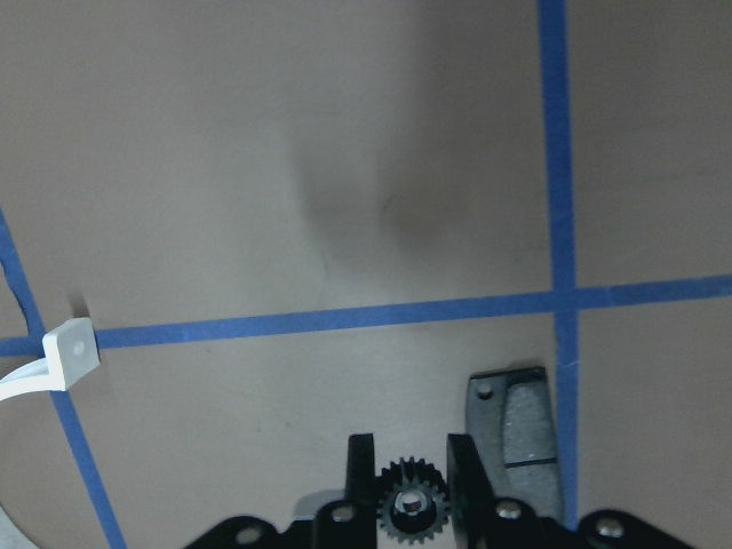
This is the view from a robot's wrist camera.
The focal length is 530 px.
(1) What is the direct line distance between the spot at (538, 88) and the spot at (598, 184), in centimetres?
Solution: Straight line: 4.6 centimetres.
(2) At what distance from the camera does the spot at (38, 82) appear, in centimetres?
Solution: Roughly 21.1 centimetres.
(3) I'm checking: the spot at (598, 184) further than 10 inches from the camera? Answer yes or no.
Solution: no
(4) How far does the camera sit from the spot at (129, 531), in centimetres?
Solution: The camera is 29.0 centimetres from the spot at (129, 531).
